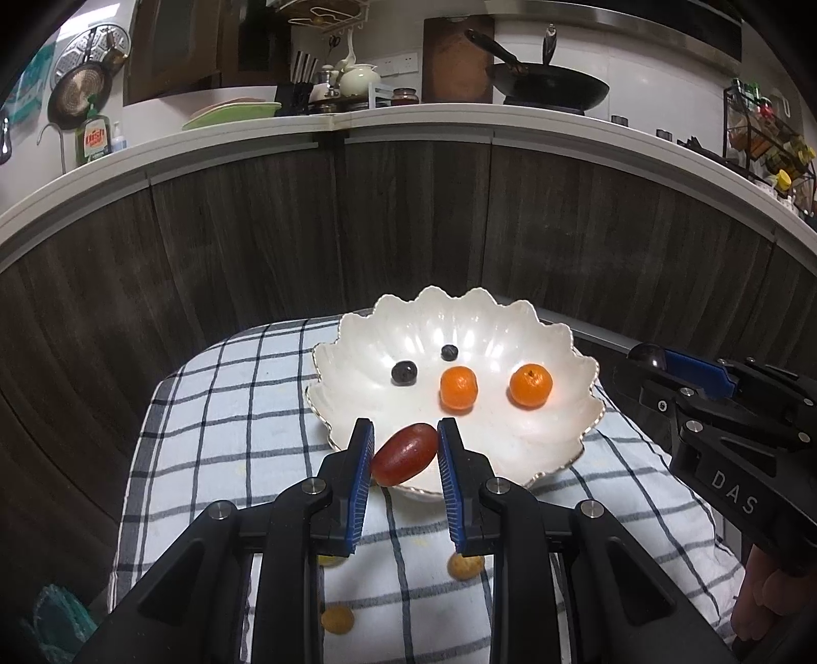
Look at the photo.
<question>How long is the red grape from one end to the other? (Unit: cm) Just the number.</question>
<answer>3.0</answer>
<question>gripper aperture needed for the red grape? (Unit: cm) Just the number.</question>
<answer>1.7</answer>
<question>Please compare the white bowl and the red grape and say which is nearer to the camera.</question>
<answer>red grape</answer>
